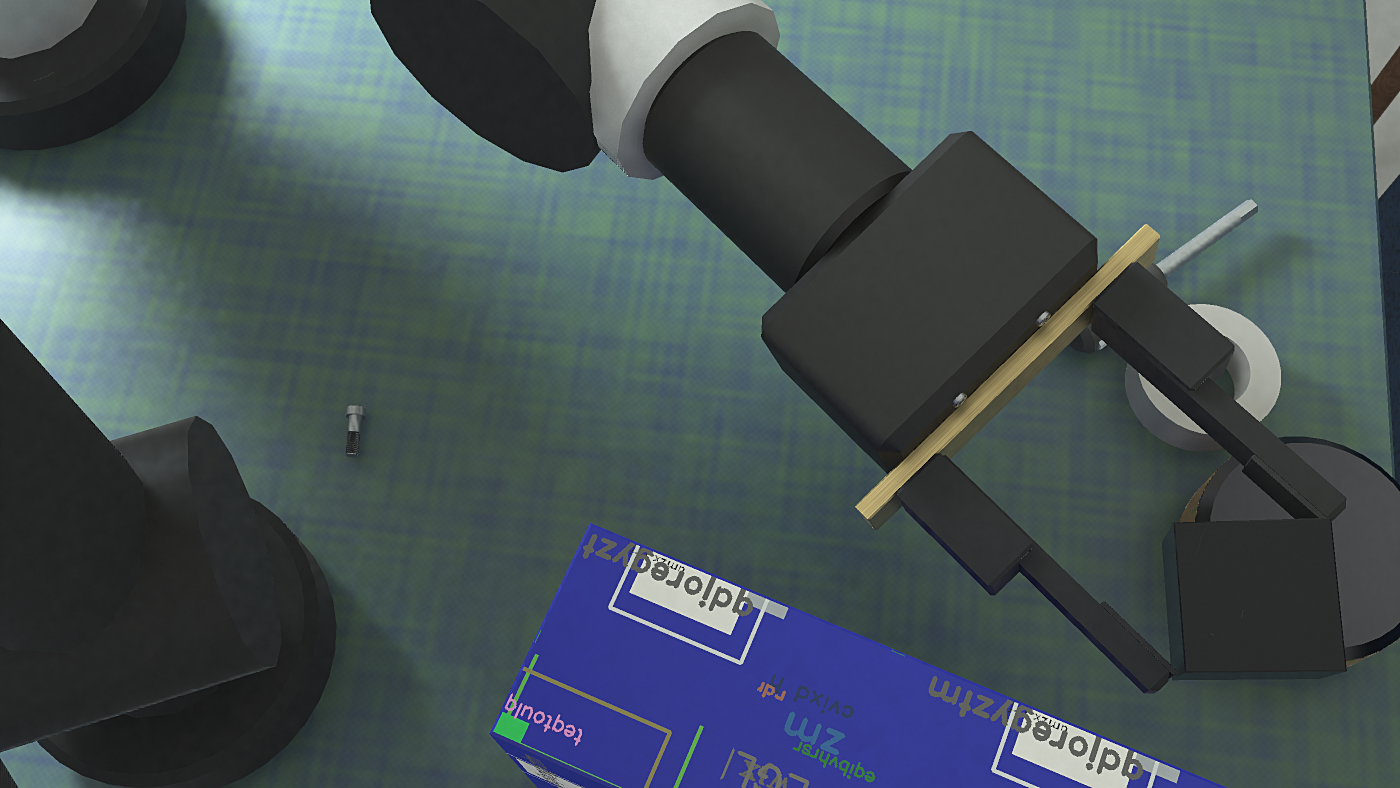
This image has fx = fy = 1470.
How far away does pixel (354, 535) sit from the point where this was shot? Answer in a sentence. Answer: Pixel (354, 535) lies at roughly 572 millimeters from the camera.
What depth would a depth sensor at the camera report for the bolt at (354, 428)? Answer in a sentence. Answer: The camera is separated from the bolt at (354, 428) by 582 millimeters.
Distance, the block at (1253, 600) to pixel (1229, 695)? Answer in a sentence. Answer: As the crow flies, the block at (1253, 600) to pixel (1229, 695) is 168 millimeters.
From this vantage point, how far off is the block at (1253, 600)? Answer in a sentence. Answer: The z-distance from the camera to the block at (1253, 600) is 395 millimeters.
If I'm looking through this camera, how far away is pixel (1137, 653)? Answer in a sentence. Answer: Pixel (1137, 653) appears at a camera distance of 408 millimeters.
